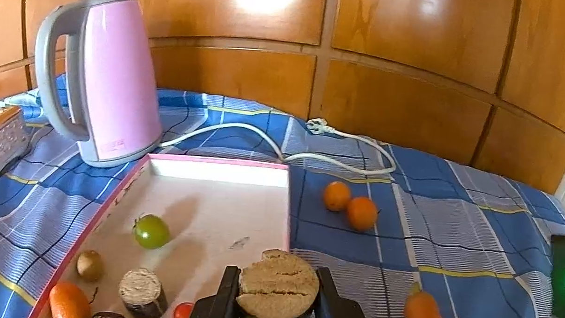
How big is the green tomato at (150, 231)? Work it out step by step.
Actual size: about 3.4 cm
Endpoints: (140, 216), (161, 247)
Size in the image = sqrt((161 - 140)^2 + (247 - 216)^2) = 37 px
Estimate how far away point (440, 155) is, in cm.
54.4
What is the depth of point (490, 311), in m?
0.229
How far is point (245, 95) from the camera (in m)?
0.523
